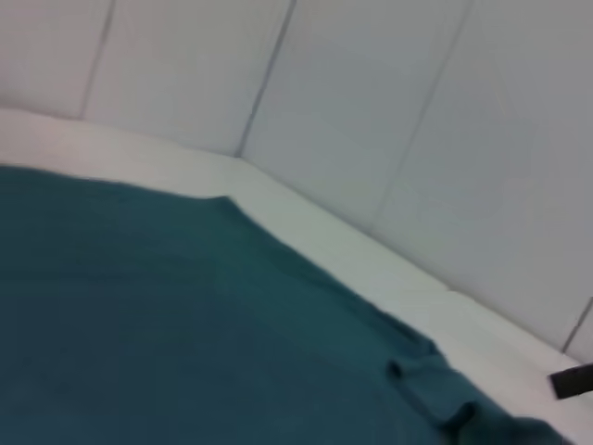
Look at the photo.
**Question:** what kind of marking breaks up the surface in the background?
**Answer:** dark straight seam lines

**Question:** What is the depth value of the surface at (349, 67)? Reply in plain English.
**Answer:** Somewhere near 1.114 metres.

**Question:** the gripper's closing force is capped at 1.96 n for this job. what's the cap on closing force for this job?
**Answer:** the closing force is capped at 1.96 n.

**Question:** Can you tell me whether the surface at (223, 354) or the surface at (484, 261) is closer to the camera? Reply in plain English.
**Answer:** The surface at (223, 354), by the look of it.

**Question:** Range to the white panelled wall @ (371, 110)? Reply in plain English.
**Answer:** Around 1.078 metres.

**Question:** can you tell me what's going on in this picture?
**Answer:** a dark teal cloth is spread over a pale surface, with a pale panelled wall behind it and a bit of something black poking in at the right edge.

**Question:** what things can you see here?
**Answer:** teal cloth, pale surface, panelled wall, black tip at the edge

